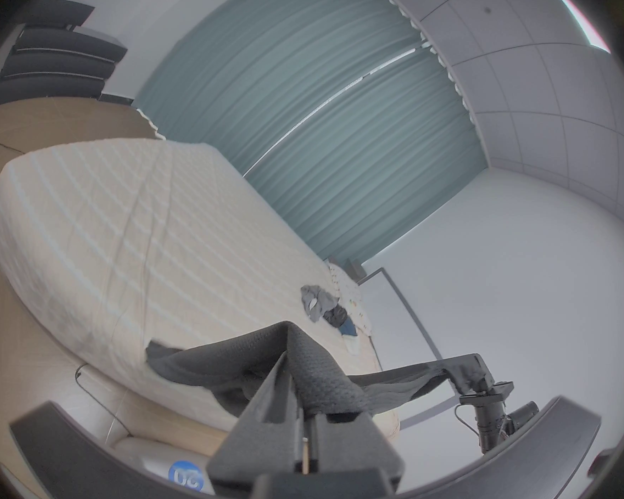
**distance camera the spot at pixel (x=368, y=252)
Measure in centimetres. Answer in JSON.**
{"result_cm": 223.6}

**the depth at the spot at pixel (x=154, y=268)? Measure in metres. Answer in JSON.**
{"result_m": 0.359}

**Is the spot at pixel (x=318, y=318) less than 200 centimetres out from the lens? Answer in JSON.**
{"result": true}

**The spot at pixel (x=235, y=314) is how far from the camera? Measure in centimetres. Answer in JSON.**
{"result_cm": 51.1}

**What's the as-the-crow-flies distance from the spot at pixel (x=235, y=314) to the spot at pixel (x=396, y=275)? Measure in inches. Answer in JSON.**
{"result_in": 66.8}

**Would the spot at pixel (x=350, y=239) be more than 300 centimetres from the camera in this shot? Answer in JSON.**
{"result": false}

